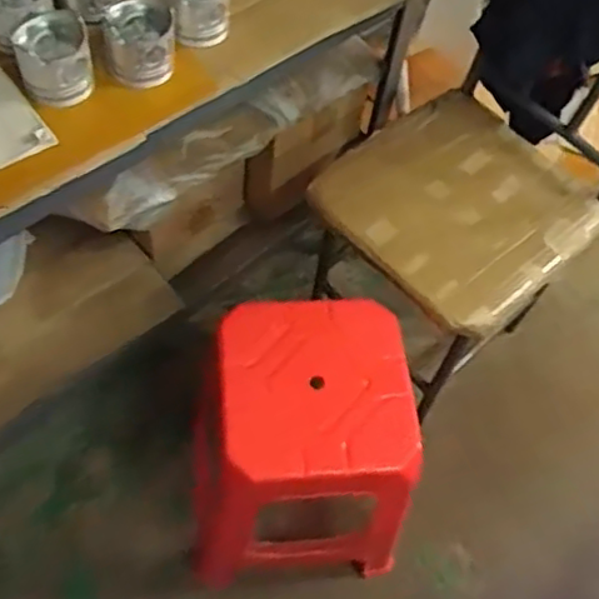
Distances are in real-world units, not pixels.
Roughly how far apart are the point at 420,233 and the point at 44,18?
2.051 ft

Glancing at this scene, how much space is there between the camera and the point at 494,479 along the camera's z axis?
1.486 meters

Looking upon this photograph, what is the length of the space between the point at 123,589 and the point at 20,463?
0.294 metres

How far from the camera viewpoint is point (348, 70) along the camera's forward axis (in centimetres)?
132.1

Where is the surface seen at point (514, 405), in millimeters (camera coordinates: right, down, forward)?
(429, 211, 1531)

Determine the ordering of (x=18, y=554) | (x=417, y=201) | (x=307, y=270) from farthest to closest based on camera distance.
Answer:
1. (x=307, y=270)
2. (x=18, y=554)
3. (x=417, y=201)

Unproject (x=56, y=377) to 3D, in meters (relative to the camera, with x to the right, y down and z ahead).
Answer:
(-0.423, 0.134, 1.317)

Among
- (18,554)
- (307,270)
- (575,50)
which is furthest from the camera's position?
(307,270)

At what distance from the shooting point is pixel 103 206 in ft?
3.656

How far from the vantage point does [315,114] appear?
4.420 feet

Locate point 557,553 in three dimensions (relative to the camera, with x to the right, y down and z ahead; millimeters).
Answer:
(465, 456, 1401)

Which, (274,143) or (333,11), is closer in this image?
(333,11)

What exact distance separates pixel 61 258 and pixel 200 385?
360mm

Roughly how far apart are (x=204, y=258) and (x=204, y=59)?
0.488 metres

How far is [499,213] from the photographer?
4.000ft

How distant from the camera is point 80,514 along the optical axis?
138.1 centimetres

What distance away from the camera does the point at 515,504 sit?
1.458 meters

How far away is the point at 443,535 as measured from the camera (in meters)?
1.431

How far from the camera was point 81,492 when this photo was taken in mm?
1395

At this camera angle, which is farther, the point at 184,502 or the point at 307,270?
the point at 307,270

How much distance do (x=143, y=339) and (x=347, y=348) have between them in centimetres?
44.5

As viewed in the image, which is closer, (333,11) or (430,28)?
(333,11)

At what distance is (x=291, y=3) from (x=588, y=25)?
0.433 metres
